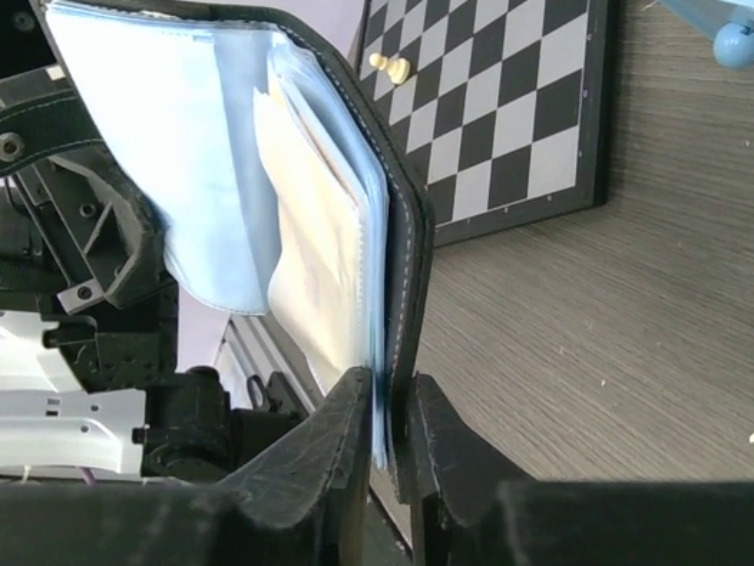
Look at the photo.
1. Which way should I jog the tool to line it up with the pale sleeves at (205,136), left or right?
left
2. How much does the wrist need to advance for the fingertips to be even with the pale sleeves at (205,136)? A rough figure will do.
6 cm
